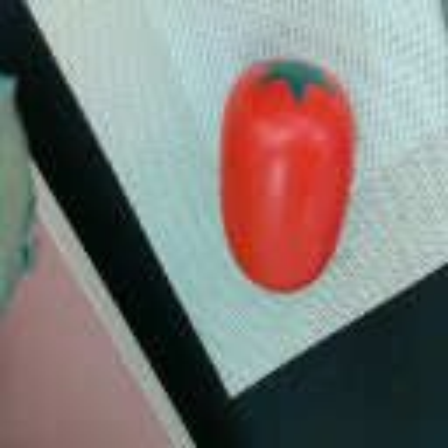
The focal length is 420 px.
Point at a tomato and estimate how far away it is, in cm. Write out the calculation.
Position in the image: (288, 173)
Edges: (222, 176), (351, 176)
Span in pixels = 351 - 222 = 129 px
Physical span ≈ 4.2 cm
Depth = focal length · physical span / span in pixels = 420 · 4.2 / 129 = 13.7 cm
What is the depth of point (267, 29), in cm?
16.6
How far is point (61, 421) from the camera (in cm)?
18.0
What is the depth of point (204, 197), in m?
0.18
